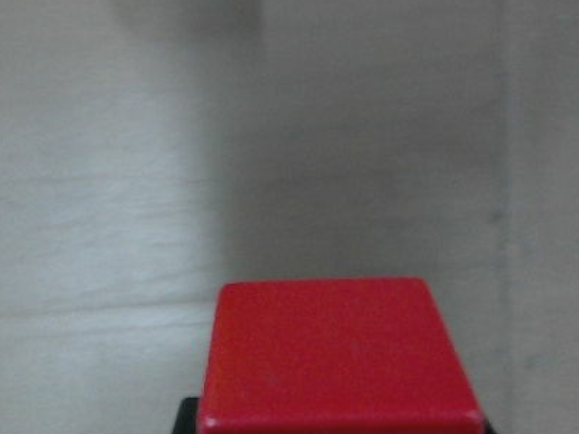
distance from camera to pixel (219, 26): 237 mm
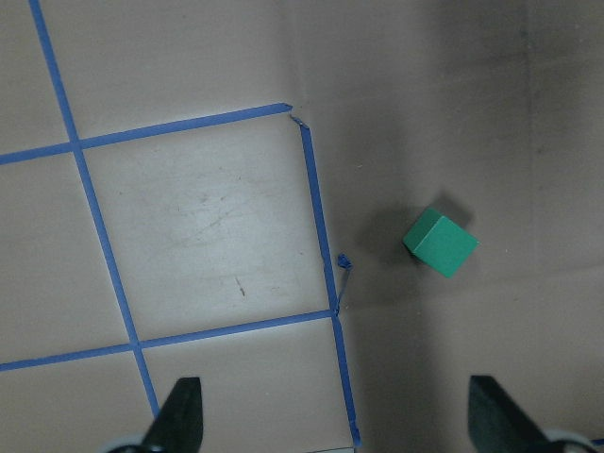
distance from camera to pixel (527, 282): 506 mm
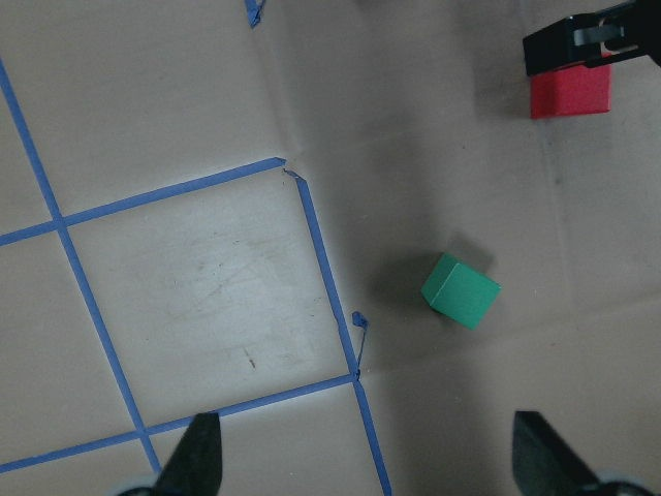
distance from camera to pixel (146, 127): 451 mm
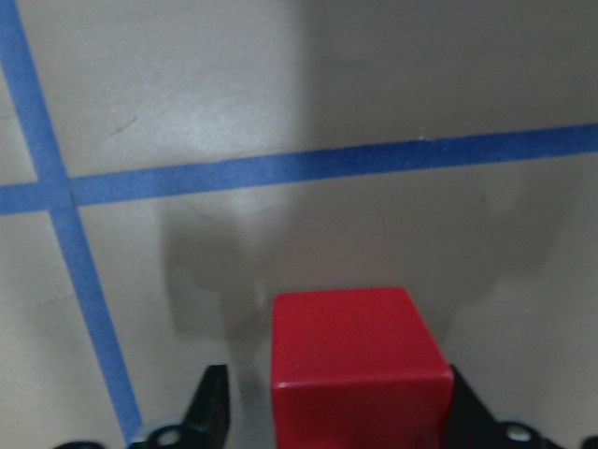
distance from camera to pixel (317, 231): 152 mm
